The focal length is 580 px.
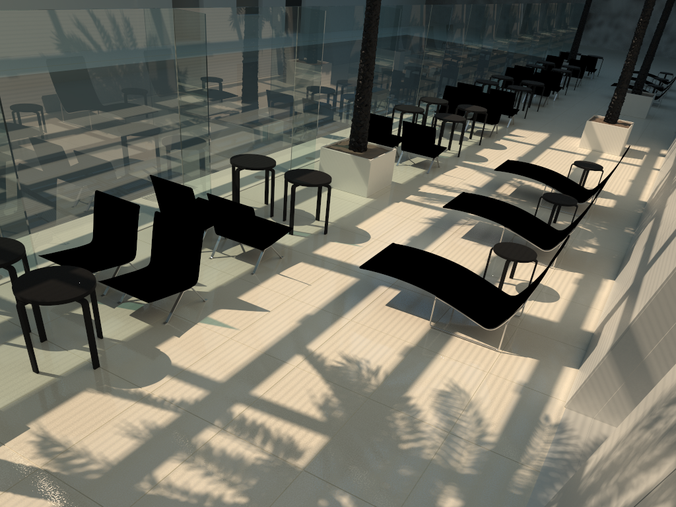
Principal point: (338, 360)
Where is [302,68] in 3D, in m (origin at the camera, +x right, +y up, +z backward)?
(-0.61, 4.92, -9.70)

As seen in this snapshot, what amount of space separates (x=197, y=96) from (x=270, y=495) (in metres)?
5.69

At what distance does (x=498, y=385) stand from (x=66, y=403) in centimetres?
405

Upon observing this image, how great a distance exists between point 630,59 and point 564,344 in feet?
35.2

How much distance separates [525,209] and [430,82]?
587 centimetres

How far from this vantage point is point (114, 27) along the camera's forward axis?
6.55m

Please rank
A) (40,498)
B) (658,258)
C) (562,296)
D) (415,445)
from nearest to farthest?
(40,498)
(415,445)
(658,258)
(562,296)

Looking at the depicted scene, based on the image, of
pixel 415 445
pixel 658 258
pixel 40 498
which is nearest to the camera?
pixel 40 498

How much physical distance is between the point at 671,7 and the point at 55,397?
811 inches

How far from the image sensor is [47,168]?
646 cm

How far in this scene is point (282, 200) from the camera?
949cm

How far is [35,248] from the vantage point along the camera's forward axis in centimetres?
669

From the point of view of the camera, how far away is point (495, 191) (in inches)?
432

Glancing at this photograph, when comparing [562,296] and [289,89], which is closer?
[562,296]

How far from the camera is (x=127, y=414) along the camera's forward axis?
4.93 metres

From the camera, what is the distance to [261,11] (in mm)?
8543

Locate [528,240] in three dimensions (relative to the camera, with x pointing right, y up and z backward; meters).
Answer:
(2.74, 1.72, -8.27)

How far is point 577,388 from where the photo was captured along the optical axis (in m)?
5.51

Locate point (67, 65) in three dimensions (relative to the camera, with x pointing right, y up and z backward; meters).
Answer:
(-2.92, 3.20, -6.22)

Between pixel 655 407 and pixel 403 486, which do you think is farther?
pixel 403 486

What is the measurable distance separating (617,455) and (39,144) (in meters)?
6.41

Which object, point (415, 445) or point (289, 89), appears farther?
point (289, 89)

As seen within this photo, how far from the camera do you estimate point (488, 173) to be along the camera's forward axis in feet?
38.9
